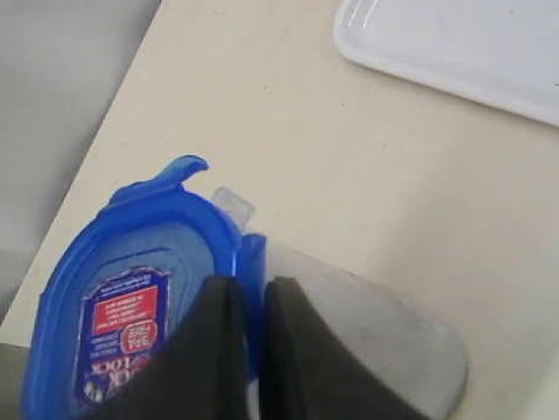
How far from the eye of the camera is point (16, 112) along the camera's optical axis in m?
0.469

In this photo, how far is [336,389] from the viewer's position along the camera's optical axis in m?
0.077

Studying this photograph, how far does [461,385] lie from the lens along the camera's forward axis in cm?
27.2

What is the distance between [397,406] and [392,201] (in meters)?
0.253

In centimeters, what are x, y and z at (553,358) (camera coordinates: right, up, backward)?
(11.4, -6.2, -25.6)

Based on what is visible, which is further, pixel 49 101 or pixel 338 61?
pixel 49 101

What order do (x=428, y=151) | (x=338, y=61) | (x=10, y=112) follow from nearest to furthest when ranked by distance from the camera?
(x=428, y=151) → (x=338, y=61) → (x=10, y=112)

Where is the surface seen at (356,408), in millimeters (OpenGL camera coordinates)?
(9, -24, -72)

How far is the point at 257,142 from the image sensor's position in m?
0.395

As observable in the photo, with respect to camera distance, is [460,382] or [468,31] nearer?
[460,382]

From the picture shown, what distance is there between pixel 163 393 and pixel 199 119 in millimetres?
378

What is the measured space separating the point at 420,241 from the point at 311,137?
101mm

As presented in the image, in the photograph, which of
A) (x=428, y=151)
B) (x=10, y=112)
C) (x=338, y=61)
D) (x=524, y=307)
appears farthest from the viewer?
(x=10, y=112)

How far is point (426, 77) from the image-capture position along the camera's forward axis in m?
0.322

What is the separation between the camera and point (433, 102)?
32.1 cm

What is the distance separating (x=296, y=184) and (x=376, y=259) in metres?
0.075

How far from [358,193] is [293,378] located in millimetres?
262

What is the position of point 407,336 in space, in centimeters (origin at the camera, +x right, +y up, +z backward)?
(5.0, -4.9, -23.4)

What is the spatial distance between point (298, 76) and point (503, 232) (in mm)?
171

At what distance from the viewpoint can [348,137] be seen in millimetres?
349

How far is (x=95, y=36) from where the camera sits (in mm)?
490

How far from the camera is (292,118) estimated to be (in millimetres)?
381

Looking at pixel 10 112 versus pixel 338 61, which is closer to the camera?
pixel 338 61
